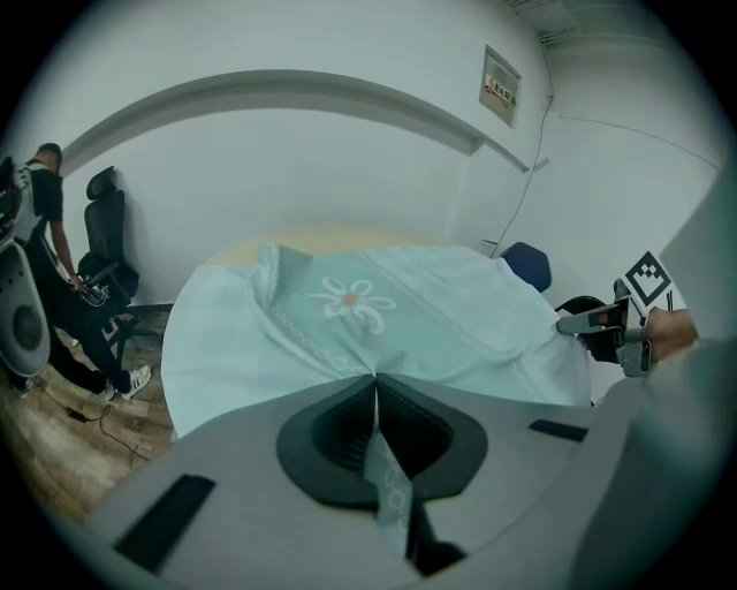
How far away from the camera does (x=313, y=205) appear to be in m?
0.94

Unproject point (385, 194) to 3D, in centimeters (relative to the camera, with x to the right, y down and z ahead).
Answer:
(9.8, -64.9, 103.2)

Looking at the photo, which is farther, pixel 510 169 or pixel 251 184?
pixel 510 169

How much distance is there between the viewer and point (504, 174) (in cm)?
104.6

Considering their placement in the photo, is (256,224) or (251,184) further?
(256,224)

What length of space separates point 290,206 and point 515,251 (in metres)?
1.57

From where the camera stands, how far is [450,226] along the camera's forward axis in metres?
1.32

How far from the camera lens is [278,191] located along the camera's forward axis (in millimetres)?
829

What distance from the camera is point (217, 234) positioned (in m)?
0.82

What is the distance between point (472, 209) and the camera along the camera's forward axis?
4.017 ft

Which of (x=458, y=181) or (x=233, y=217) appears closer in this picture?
(x=233, y=217)

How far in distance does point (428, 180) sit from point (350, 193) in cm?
56.5

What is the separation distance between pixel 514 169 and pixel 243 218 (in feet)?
6.78

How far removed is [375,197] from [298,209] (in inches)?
19.07

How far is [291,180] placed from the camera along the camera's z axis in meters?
0.82

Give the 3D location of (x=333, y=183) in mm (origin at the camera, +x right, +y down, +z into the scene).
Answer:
(-215, -646, 905)

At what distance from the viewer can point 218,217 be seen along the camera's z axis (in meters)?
0.77
